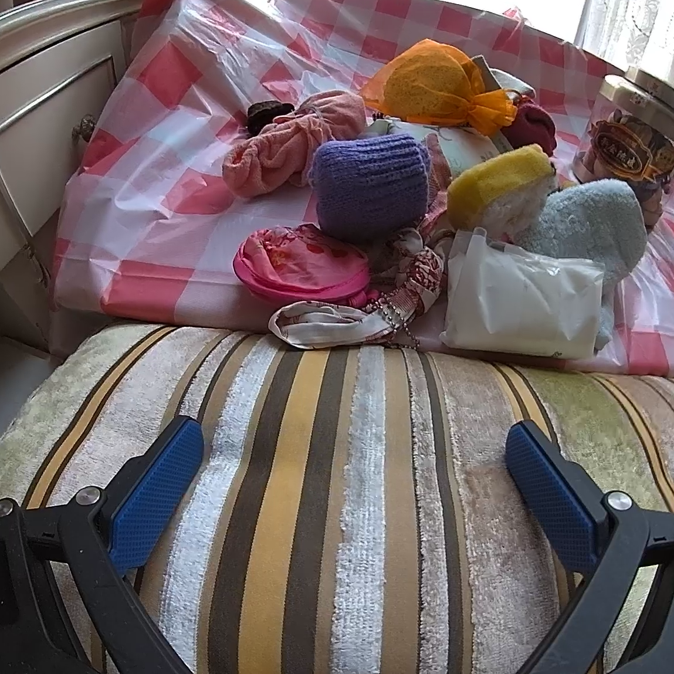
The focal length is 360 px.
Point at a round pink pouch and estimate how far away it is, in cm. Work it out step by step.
Pixel: (284, 264)
Edges: (233, 262), (367, 266)
Span in pixels = √((367 - 233)² + (266 - 262)²) = 134 px
Real span ≈ 6.5 cm
Distance = focal length · real span / span in pixels = 360 · 6.5 / 134 = 17.5 cm
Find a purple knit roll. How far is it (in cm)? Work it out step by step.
Pixel: (368, 185)
Edges: (315, 195), (426, 183)
Span in pixels = √((426 - 315)² + (195 - 183)²) = 112 px
Real span ≈ 5.7 cm
Distance = focal length · real span / span in pixels = 360 · 5.7 / 112 = 18.3 cm
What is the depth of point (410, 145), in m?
0.173
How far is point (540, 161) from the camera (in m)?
0.163
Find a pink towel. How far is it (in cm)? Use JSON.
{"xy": [258, 164], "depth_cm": 22.3}
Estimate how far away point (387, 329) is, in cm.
16.1
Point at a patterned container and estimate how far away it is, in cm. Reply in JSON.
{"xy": [642, 137], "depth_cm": 23.3}
